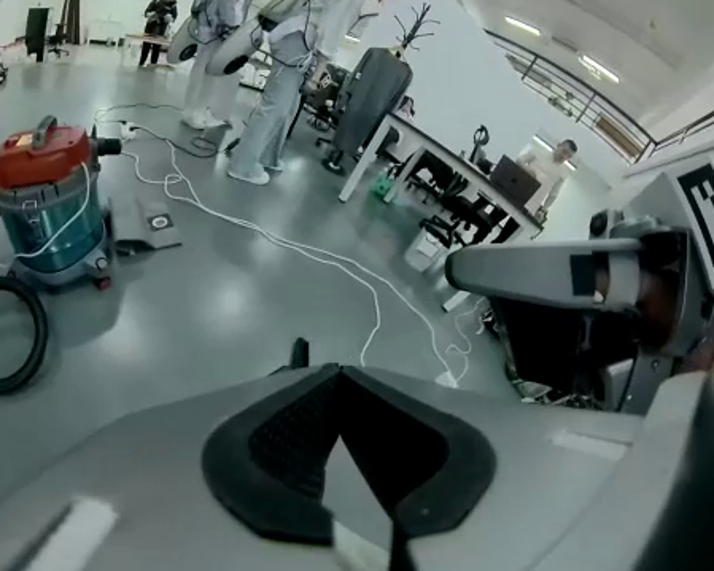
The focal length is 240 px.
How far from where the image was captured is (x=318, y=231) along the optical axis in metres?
1.35

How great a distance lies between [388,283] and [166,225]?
1146 mm

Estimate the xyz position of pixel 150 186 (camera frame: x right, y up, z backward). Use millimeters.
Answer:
(-988, 444, -844)

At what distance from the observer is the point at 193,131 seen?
4.459ft

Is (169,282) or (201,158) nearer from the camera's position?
(169,282)

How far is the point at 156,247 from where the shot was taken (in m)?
0.71

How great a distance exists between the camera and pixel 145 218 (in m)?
0.73

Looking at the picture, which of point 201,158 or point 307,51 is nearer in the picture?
point 307,51

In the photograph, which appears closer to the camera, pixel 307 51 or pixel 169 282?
pixel 169 282

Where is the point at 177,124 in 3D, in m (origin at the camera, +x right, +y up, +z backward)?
(-1.395, 1.217, -1.304)

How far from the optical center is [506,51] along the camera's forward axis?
340.2 centimetres

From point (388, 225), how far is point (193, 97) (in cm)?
189.6

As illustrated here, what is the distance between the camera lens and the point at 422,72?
123.93 inches

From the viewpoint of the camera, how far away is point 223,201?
3.510 ft

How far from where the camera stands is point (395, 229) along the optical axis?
6.405 ft

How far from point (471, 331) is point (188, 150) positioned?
2.21 metres

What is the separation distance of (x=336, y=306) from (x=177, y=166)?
1187mm

